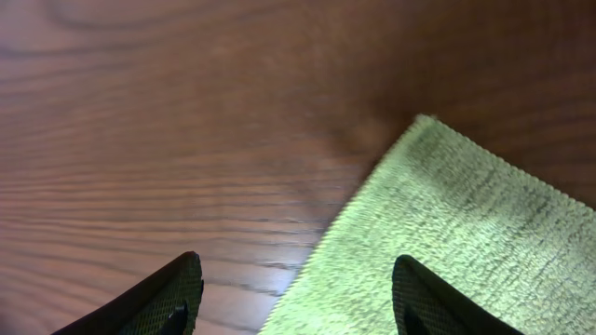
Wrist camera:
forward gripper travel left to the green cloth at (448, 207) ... 4 cm.
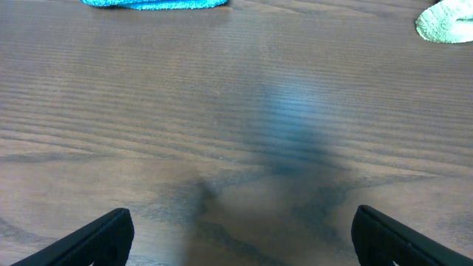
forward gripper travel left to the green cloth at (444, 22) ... 19 cm.
